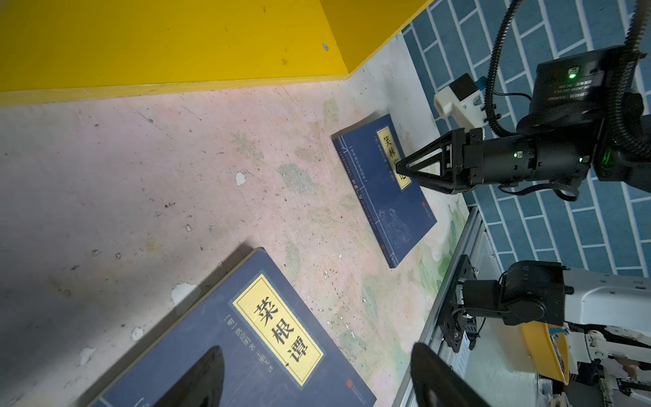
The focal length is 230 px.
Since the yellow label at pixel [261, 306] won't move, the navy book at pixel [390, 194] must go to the left in the image to meet it.
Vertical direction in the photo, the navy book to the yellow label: down.
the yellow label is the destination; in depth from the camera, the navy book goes closer
